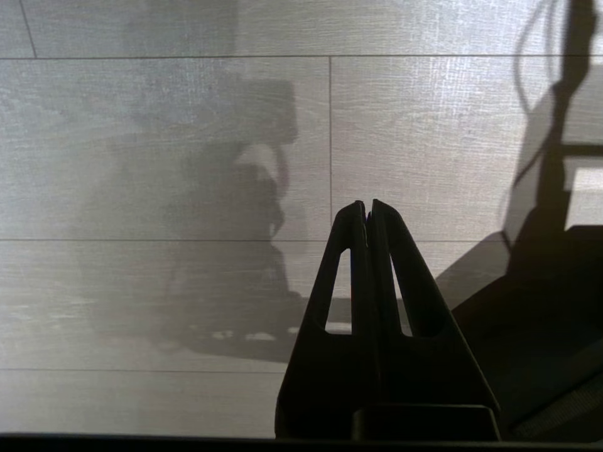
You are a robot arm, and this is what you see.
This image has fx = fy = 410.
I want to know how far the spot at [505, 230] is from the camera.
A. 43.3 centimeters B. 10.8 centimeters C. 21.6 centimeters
A.
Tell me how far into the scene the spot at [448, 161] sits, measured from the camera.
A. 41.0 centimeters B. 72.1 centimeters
A.
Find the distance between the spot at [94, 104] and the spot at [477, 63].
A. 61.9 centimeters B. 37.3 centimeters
B.
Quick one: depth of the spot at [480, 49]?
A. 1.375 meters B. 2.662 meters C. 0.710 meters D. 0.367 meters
D.
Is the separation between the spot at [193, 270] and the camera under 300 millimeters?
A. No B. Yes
A.
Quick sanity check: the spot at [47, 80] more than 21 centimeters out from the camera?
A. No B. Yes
B.
